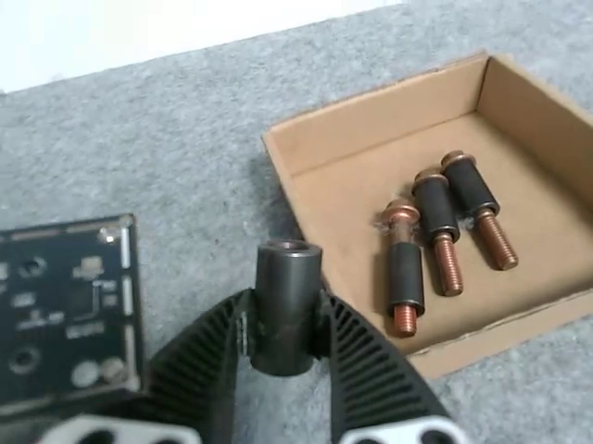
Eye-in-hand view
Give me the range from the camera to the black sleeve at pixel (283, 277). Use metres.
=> About 0.120 m.
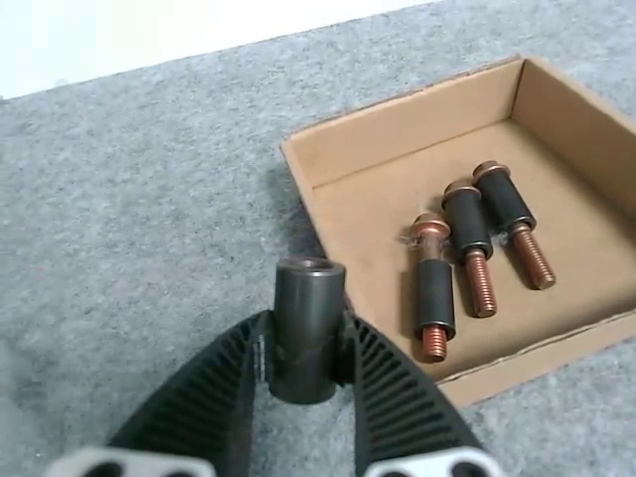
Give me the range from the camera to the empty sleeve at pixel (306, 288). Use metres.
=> About 0.119 m.
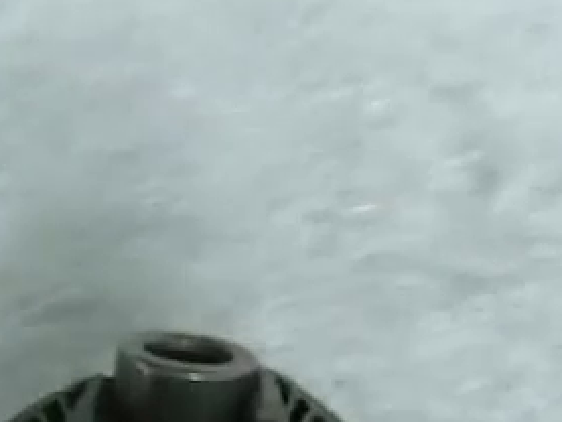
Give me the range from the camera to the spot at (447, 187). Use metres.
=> About 0.296 m.
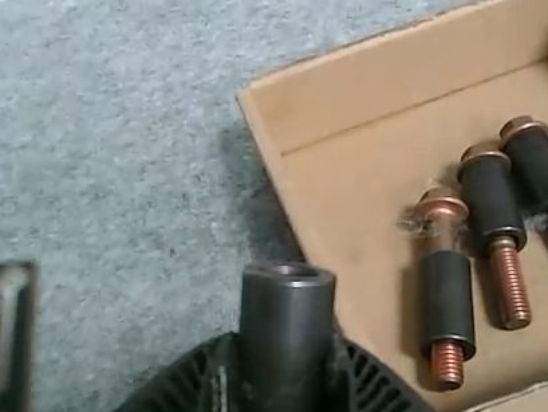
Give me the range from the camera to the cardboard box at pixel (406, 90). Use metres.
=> About 0.259 m.
